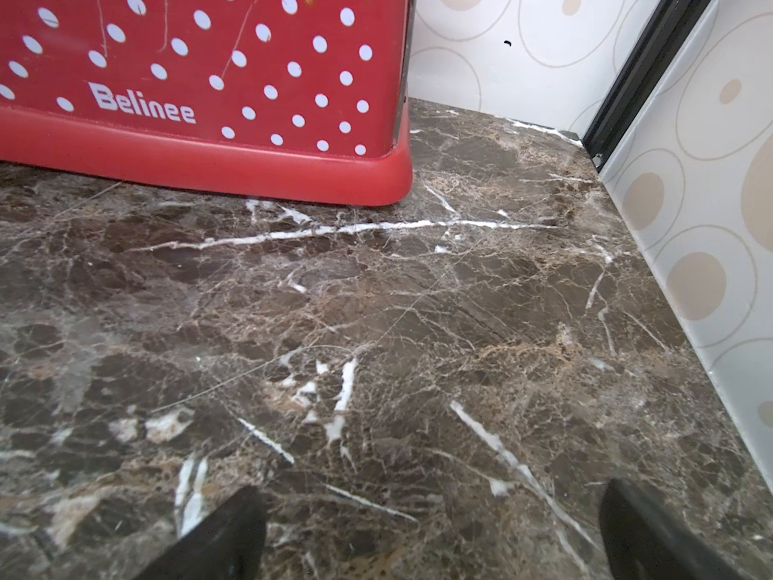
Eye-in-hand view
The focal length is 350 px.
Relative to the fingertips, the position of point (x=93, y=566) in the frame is lower.
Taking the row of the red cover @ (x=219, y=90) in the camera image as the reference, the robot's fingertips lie below it.
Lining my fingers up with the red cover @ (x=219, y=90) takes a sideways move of 0.108 m left.
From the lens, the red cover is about 0.171 m away.
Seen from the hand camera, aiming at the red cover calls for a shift up.
